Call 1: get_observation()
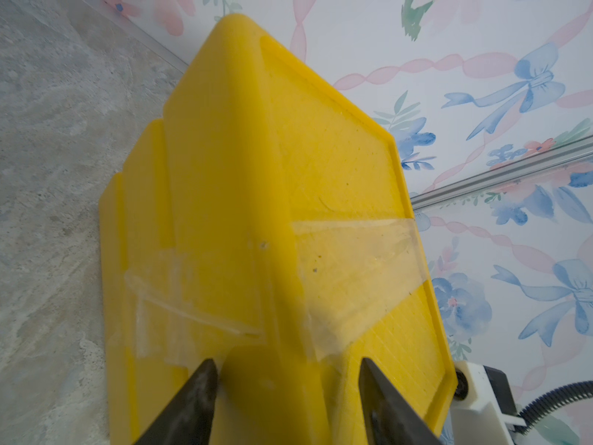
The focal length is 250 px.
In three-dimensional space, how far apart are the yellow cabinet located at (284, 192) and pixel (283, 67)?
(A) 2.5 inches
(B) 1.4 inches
A
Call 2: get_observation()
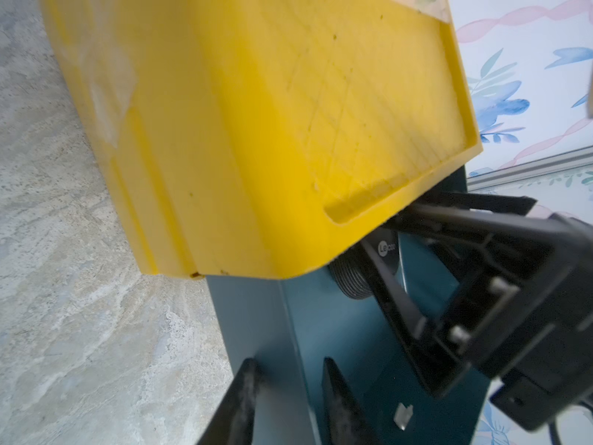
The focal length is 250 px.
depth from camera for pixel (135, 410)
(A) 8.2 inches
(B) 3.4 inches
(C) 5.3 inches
A
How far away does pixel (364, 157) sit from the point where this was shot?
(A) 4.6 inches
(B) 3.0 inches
B
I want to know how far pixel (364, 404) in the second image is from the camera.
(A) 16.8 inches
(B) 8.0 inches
B
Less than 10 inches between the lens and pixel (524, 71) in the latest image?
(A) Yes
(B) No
B
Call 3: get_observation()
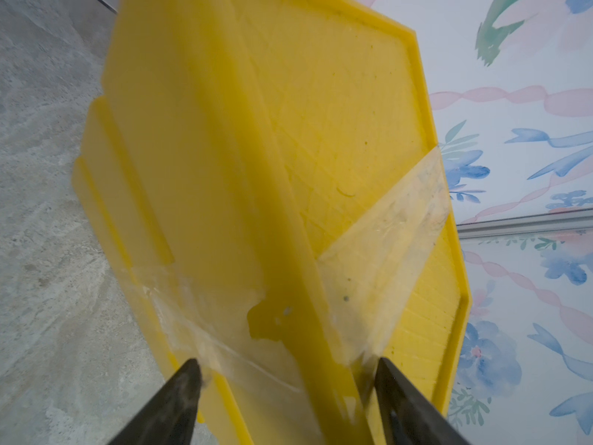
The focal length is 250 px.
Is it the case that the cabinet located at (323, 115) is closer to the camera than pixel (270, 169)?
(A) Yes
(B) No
B
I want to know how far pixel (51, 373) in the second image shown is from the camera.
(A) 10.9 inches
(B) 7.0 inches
B
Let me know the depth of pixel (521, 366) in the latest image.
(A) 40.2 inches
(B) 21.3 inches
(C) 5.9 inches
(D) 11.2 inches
B
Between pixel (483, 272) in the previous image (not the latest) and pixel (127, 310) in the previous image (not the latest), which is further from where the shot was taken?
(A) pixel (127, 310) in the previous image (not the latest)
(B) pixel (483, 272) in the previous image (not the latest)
A
